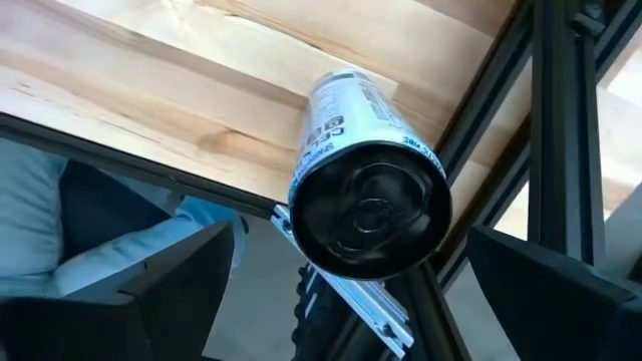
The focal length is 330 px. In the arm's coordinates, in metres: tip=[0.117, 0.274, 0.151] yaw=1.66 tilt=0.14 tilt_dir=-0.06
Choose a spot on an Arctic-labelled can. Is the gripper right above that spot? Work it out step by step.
Arctic-labelled can: at (368, 197)
Where the gripper would land: (356, 222)
Gap right in the image ~ 0.004 m
Gap up in the image ~ 0.010 m
Image right, in the arm's axes = (cos(yaw), sin(yaw)) = (cos(1.66), sin(1.66)) = (-0.089, 0.996)
Image up, in the arm's axes = (-sin(yaw), cos(yaw)) = (-0.996, -0.089)
Move = gap right * image right + gap up * image up = 0.004 * (-0.089, 0.996) + 0.010 * (-0.996, -0.089) = (-0.010, 0.003) m
Target = tip + move = (0.117, 0.274) + (-0.010, 0.003) = (0.107, 0.277) m
Distance to move = sqrt((-0.010)**2 + 0.003**2) = 0.010 m
Lined up (within 0.02 m)? 0.010 < 0.02, so yes
